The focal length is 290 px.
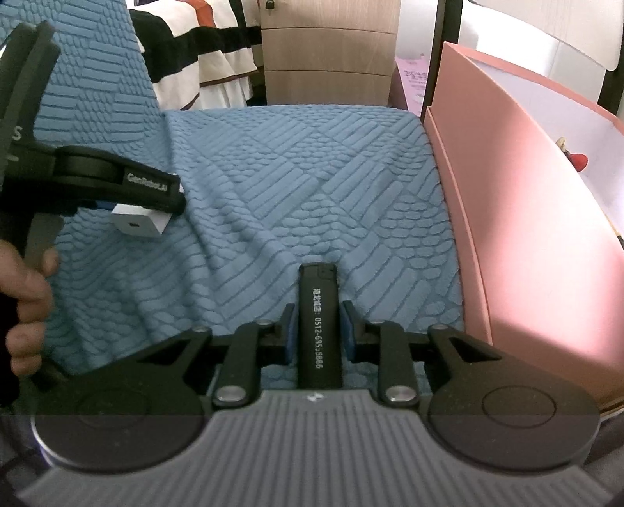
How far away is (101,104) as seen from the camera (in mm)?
244

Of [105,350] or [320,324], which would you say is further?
[105,350]

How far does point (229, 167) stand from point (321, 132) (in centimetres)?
10.8

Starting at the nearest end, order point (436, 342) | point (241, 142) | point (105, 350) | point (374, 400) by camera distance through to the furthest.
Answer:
point (374, 400), point (436, 342), point (105, 350), point (241, 142)

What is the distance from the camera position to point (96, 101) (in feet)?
0.77

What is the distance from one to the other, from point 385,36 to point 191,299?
0.86 m

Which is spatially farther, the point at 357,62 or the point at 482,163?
the point at 357,62

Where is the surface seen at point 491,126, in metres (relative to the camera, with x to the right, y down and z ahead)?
(0.112, -0.074, 0.151)

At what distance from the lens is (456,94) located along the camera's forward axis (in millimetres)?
216

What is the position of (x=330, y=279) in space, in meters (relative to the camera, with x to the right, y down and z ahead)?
(0.007, 0.020, 0.152)

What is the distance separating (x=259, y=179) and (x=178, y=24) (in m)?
0.46

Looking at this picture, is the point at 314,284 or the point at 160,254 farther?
the point at 160,254

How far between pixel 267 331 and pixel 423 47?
1.37 meters

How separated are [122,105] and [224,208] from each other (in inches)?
9.04

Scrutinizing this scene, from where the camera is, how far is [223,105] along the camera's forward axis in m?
0.65

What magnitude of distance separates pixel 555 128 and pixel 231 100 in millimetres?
741

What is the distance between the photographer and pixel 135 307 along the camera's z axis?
173mm

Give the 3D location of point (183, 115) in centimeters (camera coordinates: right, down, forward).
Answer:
(-19.4, -18.4, 35.9)

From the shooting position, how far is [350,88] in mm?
833

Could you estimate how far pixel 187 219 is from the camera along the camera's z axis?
0.744ft

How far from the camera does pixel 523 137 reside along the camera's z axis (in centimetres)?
11.4

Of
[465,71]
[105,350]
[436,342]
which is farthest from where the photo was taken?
[465,71]

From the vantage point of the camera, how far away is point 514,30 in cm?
52.1
